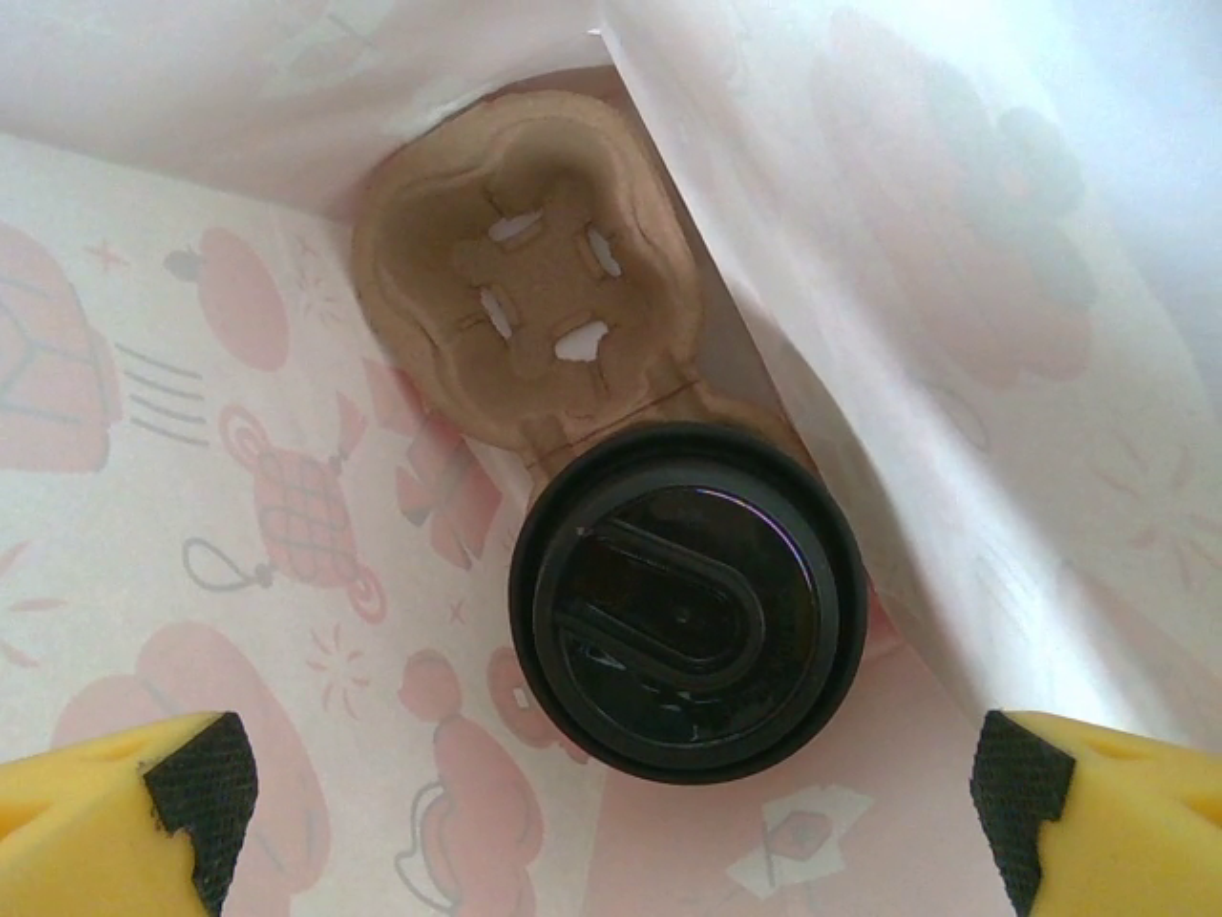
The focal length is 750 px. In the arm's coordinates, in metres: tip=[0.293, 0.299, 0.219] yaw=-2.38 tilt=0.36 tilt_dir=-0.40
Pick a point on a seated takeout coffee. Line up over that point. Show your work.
Seated takeout coffee: pixel (686, 597)
Where the gripper would land: (665, 577)
Gap right in the image: about 0.005 m
Gap up in the image: about -0.005 m
Image right, in the arm's axes = (cos(yaw), sin(yaw)) = (cos(-2.38), sin(-2.38)) = (-0.724, -0.690)
Image up, in the arm's axes = (-sin(yaw), cos(yaw)) = (0.690, -0.724)
Move = gap right * image right + gap up * image up = 0.005 * (-0.724, -0.690) + (-0.005) * (0.690, -0.724) = (-0.007, 0.000) m
New position = tip + move = (0.293, 0.299) + (-0.007, 0.000) = (0.286, 0.299) m
Distance to move = sqrt((-0.007)^2 + 0.000^2) = 0.007 m
Already lined up (within 0.02 m)? 0.007 < 0.02, so yes
